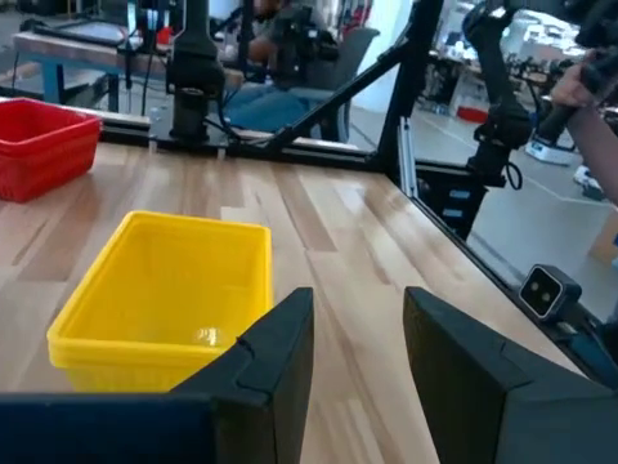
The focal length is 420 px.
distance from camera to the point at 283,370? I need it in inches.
2.5 in.
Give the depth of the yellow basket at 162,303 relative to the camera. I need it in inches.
13.4 in.
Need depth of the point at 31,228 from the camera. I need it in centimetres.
40.2 cm.
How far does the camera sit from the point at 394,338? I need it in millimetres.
362 mm.
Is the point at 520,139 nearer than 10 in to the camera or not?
Nope.
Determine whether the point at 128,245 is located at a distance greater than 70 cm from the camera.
Nope.
